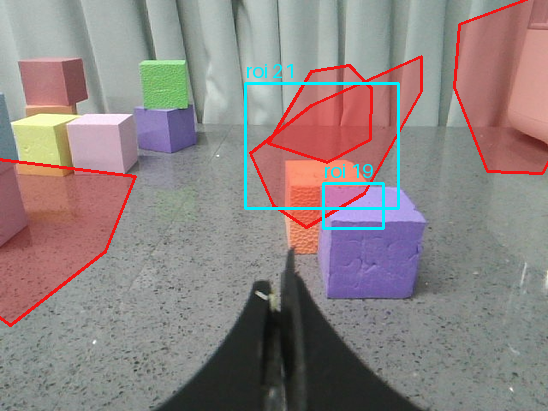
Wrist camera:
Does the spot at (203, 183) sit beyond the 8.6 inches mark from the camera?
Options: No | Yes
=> Yes
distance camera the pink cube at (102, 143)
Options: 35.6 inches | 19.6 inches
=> 19.6 inches
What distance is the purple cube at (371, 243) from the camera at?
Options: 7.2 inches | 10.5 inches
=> 10.5 inches
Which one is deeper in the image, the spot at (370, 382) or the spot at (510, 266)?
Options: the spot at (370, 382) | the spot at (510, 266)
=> the spot at (510, 266)
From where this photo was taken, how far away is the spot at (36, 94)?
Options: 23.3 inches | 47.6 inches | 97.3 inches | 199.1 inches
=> 23.3 inches
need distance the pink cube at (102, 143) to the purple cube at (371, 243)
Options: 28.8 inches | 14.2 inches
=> 14.2 inches
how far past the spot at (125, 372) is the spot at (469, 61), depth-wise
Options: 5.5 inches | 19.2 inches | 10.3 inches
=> 19.2 inches
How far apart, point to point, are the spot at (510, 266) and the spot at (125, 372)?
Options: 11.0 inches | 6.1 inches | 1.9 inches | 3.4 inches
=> 11.0 inches
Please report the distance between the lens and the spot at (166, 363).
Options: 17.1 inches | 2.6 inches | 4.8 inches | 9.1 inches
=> 9.1 inches
